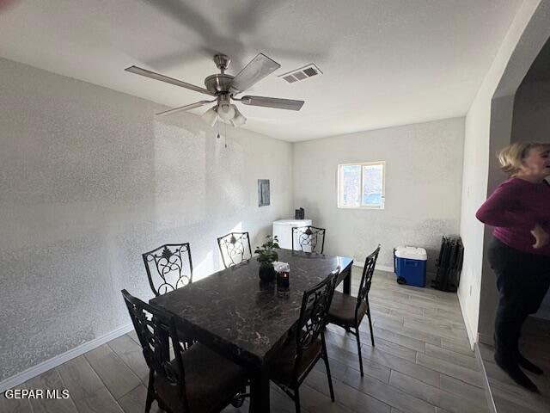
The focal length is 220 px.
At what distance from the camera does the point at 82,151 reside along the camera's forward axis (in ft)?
6.80

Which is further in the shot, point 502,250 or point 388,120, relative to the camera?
point 388,120

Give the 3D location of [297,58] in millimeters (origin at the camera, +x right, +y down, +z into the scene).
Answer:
(178, -1151, 1745)

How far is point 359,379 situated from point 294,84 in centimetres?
263

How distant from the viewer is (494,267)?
162 centimetres

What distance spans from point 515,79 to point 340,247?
3.38m

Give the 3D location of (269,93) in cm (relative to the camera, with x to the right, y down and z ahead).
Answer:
(-6, -119, 236)

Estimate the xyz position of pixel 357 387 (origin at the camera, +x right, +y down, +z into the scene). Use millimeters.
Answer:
(625, 1378, 1701)

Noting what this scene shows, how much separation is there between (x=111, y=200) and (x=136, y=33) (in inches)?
61.1

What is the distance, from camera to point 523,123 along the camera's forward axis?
6.71ft

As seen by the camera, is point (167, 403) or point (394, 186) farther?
point (394, 186)

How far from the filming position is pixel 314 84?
2.19 m

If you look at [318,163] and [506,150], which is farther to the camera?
[318,163]

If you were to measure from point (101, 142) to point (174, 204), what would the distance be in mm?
976

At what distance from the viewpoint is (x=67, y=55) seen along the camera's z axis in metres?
1.67

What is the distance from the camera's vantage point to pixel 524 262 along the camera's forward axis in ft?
4.91

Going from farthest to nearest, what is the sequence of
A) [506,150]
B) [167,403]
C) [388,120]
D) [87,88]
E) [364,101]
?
[388,120] → [364,101] → [87,88] → [506,150] → [167,403]

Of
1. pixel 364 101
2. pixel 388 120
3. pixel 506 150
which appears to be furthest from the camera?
pixel 388 120

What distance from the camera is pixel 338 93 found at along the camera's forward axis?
7.84 ft

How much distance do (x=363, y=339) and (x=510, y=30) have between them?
2.65 m

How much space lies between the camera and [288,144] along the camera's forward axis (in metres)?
4.88

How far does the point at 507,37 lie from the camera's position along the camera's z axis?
4.83ft

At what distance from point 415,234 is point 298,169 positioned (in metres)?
2.54
